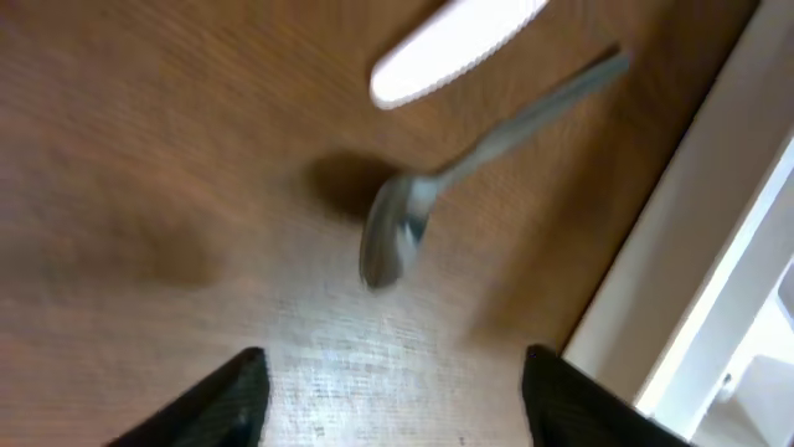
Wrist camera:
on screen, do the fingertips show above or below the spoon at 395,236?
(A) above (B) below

B

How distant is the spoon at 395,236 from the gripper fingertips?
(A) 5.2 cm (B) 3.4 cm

B

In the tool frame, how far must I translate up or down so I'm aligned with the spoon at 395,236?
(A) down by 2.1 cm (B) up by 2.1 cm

B

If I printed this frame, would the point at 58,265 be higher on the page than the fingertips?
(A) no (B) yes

B

